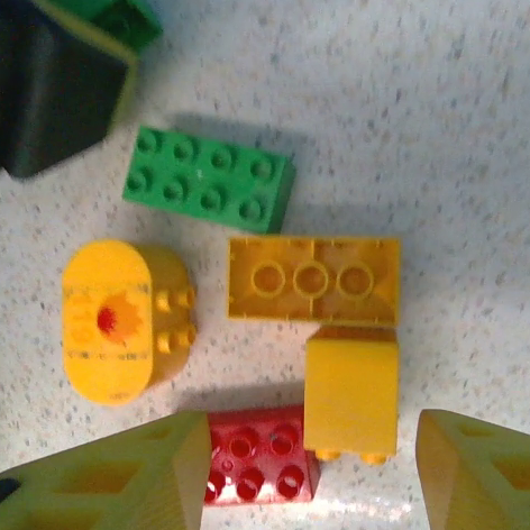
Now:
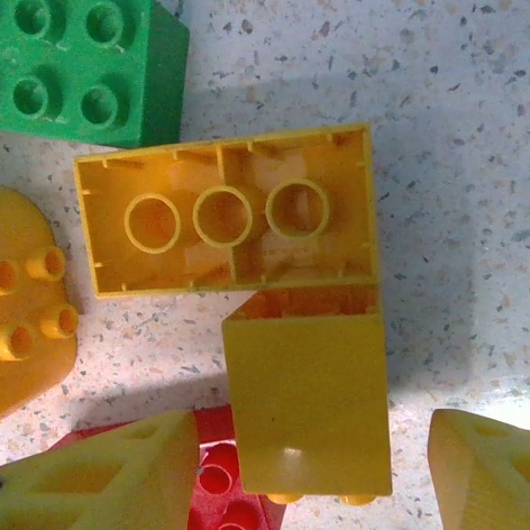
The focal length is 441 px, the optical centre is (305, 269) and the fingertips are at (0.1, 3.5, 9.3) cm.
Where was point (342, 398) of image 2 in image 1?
[372, 392]
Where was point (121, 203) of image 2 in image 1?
[251, 266]
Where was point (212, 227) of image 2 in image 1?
[303, 285]
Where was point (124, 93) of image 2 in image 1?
[263, 205]
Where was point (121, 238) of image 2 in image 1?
[247, 286]
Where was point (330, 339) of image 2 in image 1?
[370, 355]
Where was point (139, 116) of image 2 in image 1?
[269, 217]
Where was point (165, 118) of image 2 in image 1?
[278, 217]
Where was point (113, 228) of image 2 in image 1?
[243, 279]
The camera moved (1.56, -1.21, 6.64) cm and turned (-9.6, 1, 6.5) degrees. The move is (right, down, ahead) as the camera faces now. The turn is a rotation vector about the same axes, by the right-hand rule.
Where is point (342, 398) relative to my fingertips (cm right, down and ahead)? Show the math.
Match in image 1: (372, 392)
Lens distortion: small
With the camera's turn undone = (372, 392) rotated by (9.6, -1, -6.5) degrees = (371, 308)
Shift in y = 308 - 398 = -90 px
Pixels from centre = 308 - 269 = 39 px
Depth = (focal length * move down - pixels from centre * move ahead) / shift = (441 * (-1.21) - 39 * 6.64) / (-90) = (-533.61 - 258.96) / (-90) = -792.57 / (-90) = 8.8 cm
Right of the camera = (x - centre x) * depth / focal length = (342 - 305) * 8.8 / 441 = 0.7 cm
Down from the camera = (y - centre y) * depth / focal length = (398 - 269) * 8.8 / 441 = 2.6 cm
From the fingertips = (right, down, depth) - fingertips = (0.7, 2.6, 8.8) - (0.1, 3.5, 9.3) = (0.6, -0.9, -0.5) cm
If I closed now, would that point be between the fingertips? yes
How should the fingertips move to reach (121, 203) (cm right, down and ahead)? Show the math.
Match in image 1: (251, 266)
Lens distortion: small
With the camera's turn undone = (251, 266) rotated by (9.6, -1, -6.5) degrees = (238, 198)
Shift in x = 238 - 121 = 117 px
Pixels from centre = 238 - 305 = -67 px
Depth = (focal length * move right - pixels from centre * move ahead) / shift = (441 * 1.56 - (-67) * 6.64) / 117 = (687.96 - (-444.88)) / 117 = 1132.84 / 117 = 9.7 cm
Right of the camera = (x - centre x) * depth / focal length = (121 - 305) * 9.7 / 441 = -4.0 cm
Down from the camera = (y - centre y) * depth / focal length = (203 - 269) * 9.7 / 441 = -1.5 cm
From the fingertips = (right, down, depth) - fingertips = (-4.0, -1.5, 9.7) - (0.1, 3.5, 9.3) = (-4.1, -5.0, 0.4) cm
If I closed now, would that point be between the fingertips? no
